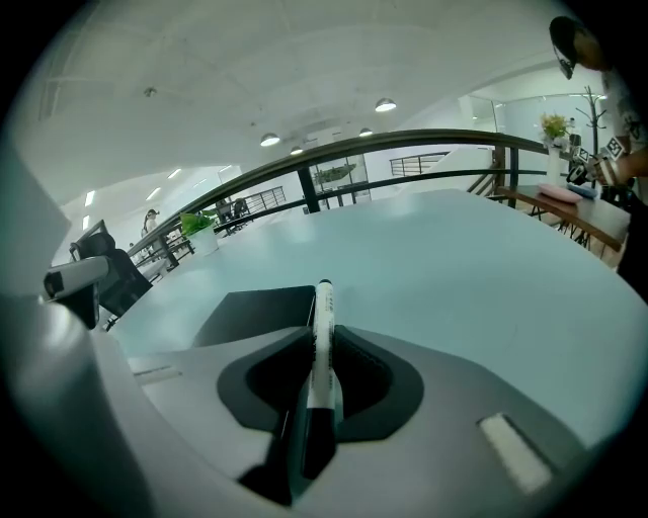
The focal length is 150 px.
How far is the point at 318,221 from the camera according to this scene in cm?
49.9

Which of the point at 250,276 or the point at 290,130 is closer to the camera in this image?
the point at 250,276

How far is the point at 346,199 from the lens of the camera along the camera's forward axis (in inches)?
303.21

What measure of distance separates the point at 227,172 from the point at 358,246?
21.579ft

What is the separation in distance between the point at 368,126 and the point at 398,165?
2.028 m

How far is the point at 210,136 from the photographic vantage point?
275.1 cm

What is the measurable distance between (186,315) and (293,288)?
228 mm

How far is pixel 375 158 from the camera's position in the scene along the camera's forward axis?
20.433 ft

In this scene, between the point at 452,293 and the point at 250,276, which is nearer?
the point at 452,293

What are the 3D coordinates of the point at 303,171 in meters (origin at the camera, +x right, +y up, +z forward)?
(-0.108, 0.411, 0.718)

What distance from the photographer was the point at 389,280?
0.182 metres

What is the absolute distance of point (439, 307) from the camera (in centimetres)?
12.8

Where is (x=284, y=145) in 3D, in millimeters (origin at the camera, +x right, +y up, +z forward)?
(-1621, 4306, 5293)

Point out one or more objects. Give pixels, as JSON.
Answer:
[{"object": "white marker pen", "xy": [324, 328]}]

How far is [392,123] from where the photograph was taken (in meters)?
4.250

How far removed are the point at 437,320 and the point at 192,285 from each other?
483mm

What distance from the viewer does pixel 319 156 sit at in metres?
0.661

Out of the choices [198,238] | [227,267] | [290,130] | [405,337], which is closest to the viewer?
[405,337]
